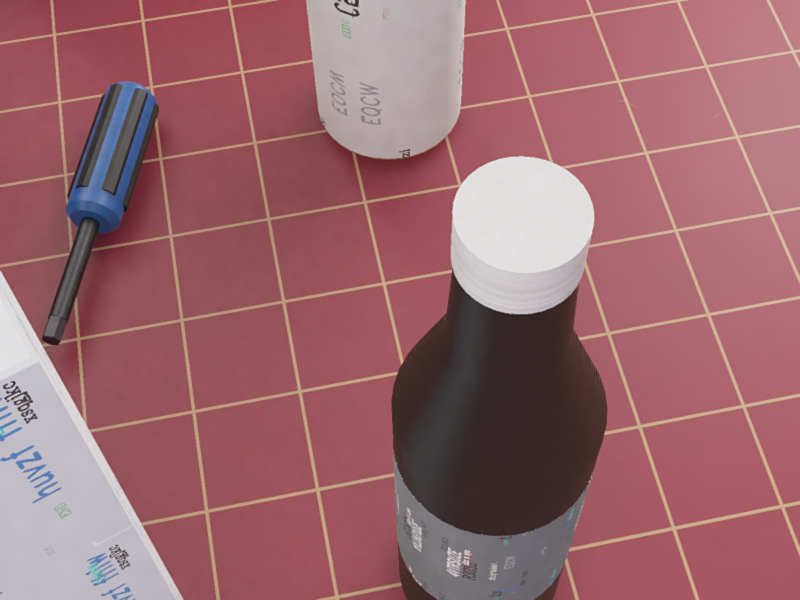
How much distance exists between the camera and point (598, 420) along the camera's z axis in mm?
329

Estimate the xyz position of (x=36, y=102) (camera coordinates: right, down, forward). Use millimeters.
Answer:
(-171, -93, 576)

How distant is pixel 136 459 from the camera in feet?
1.584

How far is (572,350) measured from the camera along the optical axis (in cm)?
30.6

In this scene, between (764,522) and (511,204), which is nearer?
(511,204)

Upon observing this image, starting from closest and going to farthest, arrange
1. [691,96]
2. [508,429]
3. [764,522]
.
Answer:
1. [508,429]
2. [764,522]
3. [691,96]

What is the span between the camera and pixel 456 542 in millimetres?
356

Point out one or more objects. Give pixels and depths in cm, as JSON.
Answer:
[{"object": "bottle", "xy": [500, 396], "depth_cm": 29.9}]

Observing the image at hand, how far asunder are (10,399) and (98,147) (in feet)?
1.196

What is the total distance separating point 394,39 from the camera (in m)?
0.484

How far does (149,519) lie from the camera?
1.542ft

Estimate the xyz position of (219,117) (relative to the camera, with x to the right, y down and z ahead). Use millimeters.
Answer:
(-84, -85, 570)

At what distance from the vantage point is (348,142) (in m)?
0.549

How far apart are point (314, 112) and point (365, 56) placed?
0.082 m

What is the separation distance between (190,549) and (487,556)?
0.149 m

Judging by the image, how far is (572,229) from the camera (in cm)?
25.8

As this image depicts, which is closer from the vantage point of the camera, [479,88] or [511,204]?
[511,204]

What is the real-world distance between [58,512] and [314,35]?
0.327 metres
